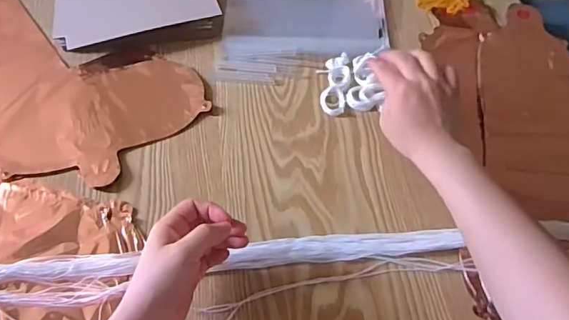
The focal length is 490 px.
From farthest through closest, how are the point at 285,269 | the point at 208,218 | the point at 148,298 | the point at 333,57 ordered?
the point at 333,57, the point at 285,269, the point at 208,218, the point at 148,298

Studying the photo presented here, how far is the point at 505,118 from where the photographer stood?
596mm

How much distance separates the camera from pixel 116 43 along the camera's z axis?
619 mm

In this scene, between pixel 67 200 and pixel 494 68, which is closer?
pixel 67 200

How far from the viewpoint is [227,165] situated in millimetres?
535

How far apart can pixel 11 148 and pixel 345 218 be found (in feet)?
1.230

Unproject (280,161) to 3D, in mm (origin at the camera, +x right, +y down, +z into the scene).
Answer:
(-6, 2, 544)

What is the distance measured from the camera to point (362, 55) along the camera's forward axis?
62.3cm

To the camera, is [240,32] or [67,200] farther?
[240,32]

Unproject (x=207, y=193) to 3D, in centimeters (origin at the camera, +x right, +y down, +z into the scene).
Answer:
(-8.3, 3.6, 51.5)

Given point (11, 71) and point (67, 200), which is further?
point (11, 71)

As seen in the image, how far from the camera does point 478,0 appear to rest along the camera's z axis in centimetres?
70.0

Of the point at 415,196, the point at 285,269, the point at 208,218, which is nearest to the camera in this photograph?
the point at 208,218

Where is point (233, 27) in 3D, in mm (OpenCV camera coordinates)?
(-68, -171, 641)

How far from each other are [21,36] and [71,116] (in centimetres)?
16.8

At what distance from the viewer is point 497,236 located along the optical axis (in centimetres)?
42.5

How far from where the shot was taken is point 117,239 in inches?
18.59

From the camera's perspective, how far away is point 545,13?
0.706 m

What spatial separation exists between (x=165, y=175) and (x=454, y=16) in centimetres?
42.0

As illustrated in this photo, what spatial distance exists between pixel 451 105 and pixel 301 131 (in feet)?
0.509

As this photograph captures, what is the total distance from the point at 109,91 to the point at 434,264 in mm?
407

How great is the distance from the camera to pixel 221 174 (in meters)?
0.528

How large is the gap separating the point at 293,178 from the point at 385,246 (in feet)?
0.382
